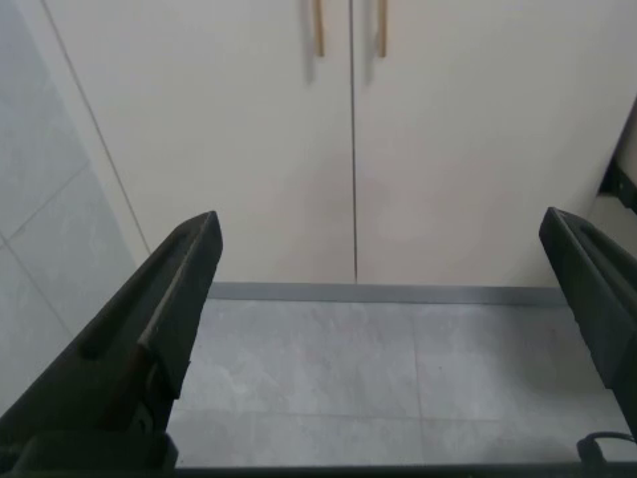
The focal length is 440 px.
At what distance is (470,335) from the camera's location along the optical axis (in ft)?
2.989

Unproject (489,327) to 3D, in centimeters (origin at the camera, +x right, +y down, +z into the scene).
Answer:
(37.6, 19.4, 92.1)

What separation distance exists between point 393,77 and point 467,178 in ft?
0.702

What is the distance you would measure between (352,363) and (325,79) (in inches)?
21.94

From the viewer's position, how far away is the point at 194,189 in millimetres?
778

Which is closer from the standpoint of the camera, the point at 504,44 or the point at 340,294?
the point at 504,44

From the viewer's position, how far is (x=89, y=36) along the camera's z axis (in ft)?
2.052

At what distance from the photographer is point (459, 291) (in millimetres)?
956

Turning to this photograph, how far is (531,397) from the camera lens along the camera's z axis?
31.10 inches

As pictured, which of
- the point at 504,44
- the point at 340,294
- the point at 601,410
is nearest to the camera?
the point at 504,44

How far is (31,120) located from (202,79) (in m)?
0.243

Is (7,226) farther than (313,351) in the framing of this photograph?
No

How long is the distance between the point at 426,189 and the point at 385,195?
0.071 metres

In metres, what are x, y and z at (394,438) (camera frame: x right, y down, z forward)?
(0.138, 0.359, 0.760)

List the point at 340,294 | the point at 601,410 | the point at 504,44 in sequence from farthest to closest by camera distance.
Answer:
the point at 340,294, the point at 601,410, the point at 504,44

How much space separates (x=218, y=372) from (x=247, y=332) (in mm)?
110

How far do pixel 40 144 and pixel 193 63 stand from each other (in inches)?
9.82

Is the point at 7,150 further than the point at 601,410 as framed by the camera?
No

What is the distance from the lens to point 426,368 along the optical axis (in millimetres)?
863

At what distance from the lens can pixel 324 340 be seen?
940 millimetres

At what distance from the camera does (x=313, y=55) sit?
1.998ft

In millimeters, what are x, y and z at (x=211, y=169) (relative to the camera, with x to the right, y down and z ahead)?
(-179, -118, 748)

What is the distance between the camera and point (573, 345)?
2.828 ft
